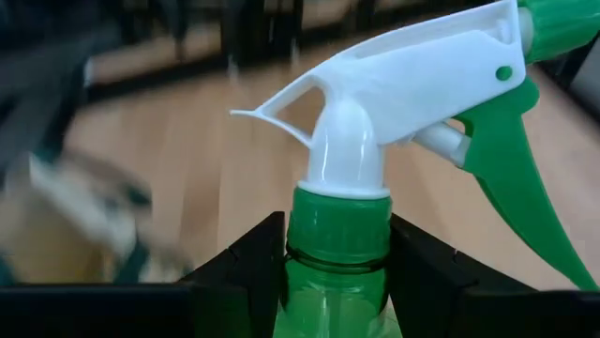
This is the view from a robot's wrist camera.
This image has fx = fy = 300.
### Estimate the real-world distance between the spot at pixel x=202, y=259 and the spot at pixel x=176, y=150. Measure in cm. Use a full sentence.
From the spot at pixel x=202, y=259 to the spot at pixel x=176, y=150 it is 17.7 cm.

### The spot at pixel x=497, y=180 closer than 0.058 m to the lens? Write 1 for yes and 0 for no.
0

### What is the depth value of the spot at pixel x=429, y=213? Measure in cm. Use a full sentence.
In camera coordinates, the spot at pixel x=429, y=213 has a depth of 29.7 cm.

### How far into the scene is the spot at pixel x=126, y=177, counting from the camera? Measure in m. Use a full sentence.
From where the picture was taken, the spot at pixel x=126, y=177 is about 0.415 m away.

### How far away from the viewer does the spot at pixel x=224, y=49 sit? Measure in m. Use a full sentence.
The camera is separated from the spot at pixel x=224, y=49 by 0.524 m.

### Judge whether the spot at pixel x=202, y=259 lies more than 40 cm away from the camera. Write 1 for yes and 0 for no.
0

